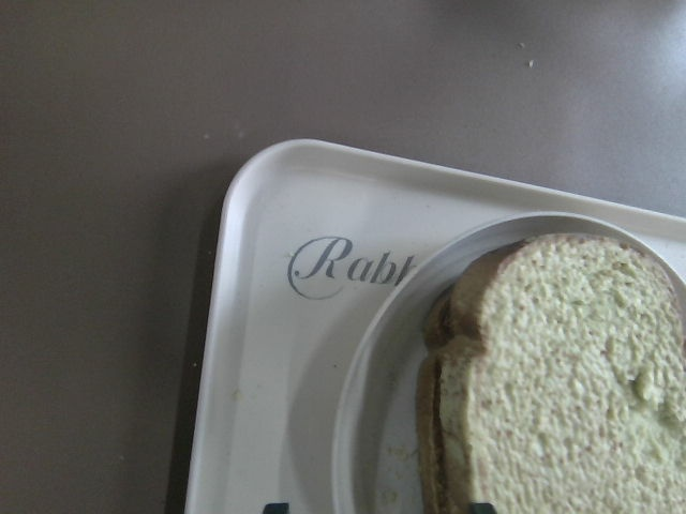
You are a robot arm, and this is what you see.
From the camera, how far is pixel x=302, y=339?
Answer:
Around 0.203 m.
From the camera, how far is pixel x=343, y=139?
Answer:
Around 0.216 m.
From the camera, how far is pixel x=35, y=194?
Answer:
Around 0.179 m.
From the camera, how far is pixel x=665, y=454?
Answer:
Around 0.189 m.
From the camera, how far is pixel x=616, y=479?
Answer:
Around 0.181 m.
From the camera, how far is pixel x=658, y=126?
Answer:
Around 0.272 m.
